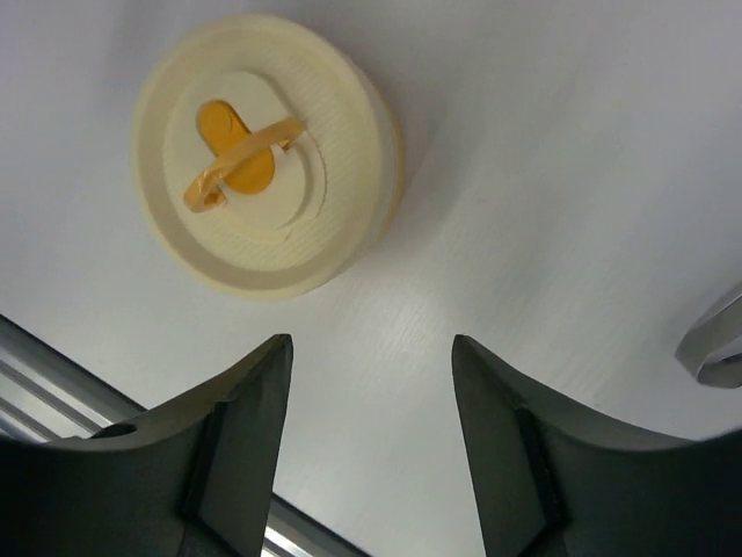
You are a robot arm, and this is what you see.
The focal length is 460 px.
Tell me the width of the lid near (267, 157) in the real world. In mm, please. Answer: 113 mm
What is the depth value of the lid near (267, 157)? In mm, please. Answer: 180 mm
